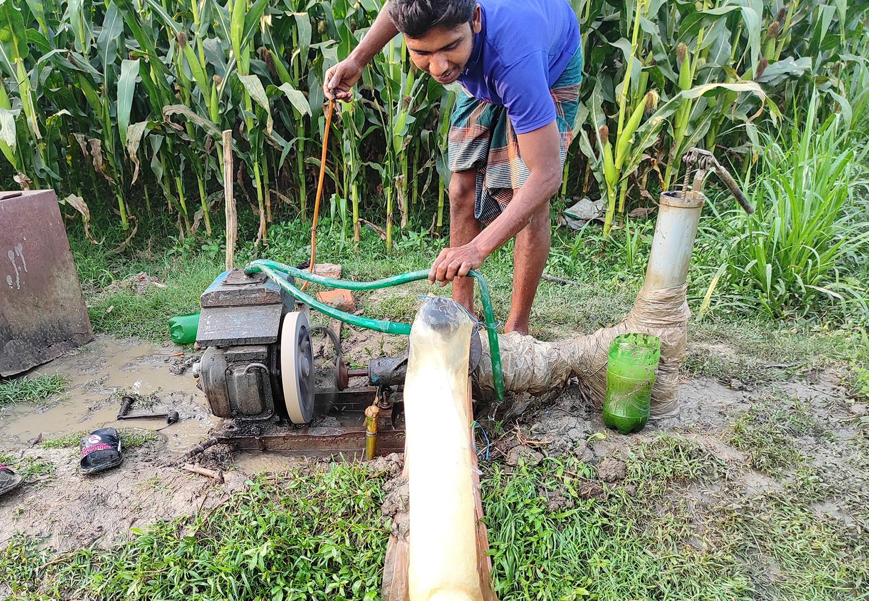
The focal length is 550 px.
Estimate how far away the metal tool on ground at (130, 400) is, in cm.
285.2
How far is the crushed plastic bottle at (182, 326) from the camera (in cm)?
346.9
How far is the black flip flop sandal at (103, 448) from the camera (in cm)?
237.9
